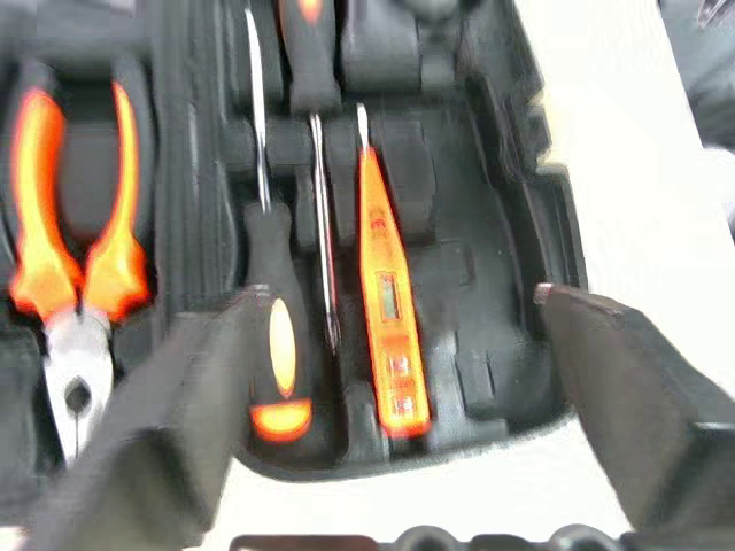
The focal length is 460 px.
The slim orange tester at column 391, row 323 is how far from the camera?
About 15.7 centimeters.
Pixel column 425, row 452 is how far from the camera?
About 15.0 centimeters.
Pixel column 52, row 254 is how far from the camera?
About 14.8 centimeters.
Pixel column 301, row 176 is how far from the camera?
About 17.5 centimeters.
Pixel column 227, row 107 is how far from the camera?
About 17.8 centimeters.
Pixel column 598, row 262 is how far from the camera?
About 19.8 centimeters.
